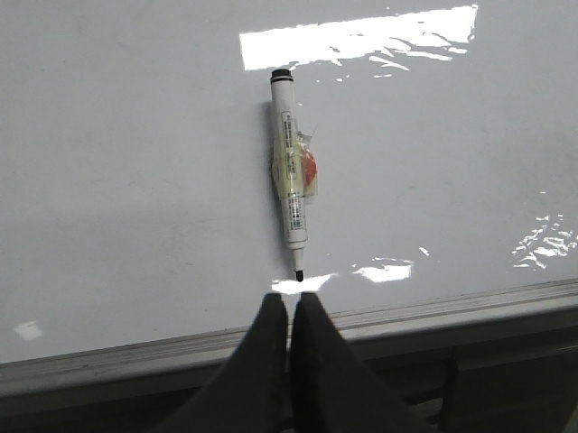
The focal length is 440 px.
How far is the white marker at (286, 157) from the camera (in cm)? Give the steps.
True span ≈ 13.5 cm
Edges: (280, 69), (295, 275)
Apparent span = √((295 - 280)² + (275 - 69)²) = 207 px
Distance = focal length × true span / apparent span = 440 × 13.5 / 207 = 28.7 cm
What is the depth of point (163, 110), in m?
0.307
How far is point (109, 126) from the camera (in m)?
0.302
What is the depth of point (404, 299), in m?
0.306
